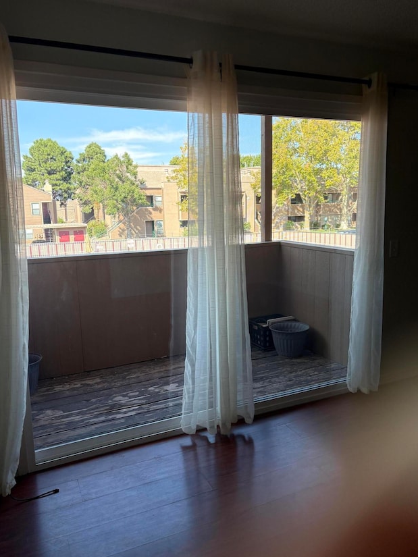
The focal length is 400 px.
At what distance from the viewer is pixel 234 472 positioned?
88.1 inches

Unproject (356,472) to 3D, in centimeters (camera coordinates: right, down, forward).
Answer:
(83, 109, 223)

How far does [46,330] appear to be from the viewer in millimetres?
2394

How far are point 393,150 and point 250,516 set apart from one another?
270 centimetres

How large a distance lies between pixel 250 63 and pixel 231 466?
2.46m

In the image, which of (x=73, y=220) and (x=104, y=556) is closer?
(x=104, y=556)

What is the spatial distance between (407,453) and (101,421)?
1.92 metres

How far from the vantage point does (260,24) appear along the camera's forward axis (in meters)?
2.44

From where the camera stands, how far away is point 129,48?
2199 millimetres

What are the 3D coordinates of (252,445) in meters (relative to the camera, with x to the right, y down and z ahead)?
(0.28, 1.05, 2.49)

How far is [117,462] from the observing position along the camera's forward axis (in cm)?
236

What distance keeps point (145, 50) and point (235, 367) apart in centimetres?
196

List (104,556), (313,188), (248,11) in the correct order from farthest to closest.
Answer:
(313,188) > (248,11) > (104,556)

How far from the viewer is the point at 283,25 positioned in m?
2.48

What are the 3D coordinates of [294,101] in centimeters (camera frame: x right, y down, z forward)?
(59, -121, 271)

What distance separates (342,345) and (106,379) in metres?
1.86

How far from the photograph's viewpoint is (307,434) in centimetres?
260

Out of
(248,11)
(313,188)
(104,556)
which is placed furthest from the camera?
(313,188)

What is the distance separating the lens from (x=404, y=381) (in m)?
3.37

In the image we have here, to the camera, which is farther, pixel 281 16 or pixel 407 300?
pixel 407 300

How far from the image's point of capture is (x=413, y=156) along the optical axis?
3.11 meters

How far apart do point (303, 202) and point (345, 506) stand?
1973 millimetres

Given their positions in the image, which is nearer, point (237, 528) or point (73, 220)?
point (237, 528)
